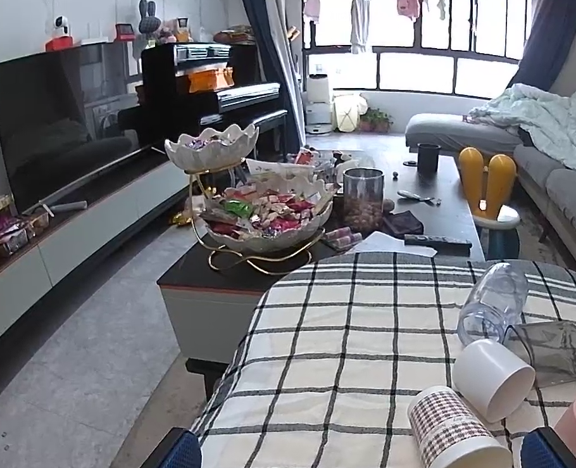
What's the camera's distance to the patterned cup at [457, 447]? Looks like 0.22 metres.
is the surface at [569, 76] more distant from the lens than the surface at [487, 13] Nope.
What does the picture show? A living room with a cloth-covered table holding several cups in front, a long table with a two-tier dish of sweets behind it, and a sofa and bright windows in the background.
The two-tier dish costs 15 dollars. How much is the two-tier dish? 15 dollars
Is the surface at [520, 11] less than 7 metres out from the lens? Yep.
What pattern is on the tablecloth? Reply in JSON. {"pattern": "checked"}
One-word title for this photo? Home
